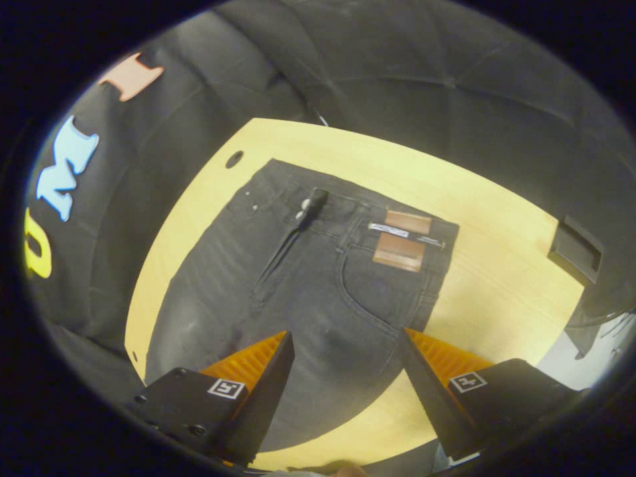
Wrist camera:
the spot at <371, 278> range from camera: 18cm.
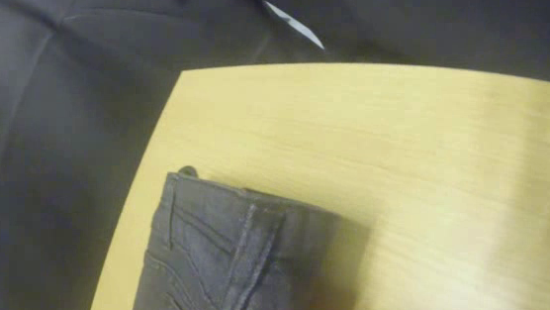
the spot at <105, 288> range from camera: 33cm.
